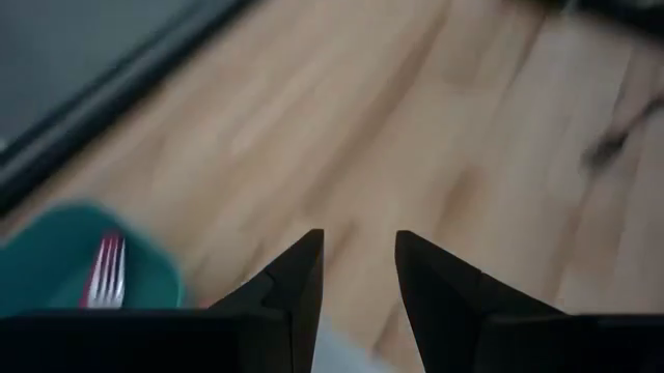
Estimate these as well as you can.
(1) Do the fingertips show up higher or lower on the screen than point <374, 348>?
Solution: In the photo, the fingertips appear higher than point <374, 348>.
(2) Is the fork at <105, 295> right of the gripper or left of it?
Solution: Easy: left.
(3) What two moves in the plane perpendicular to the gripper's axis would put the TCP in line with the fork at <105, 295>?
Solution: Move the gripper 214 mm to the left and 134 mm down.
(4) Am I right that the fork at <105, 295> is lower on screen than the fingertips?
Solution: Yes.
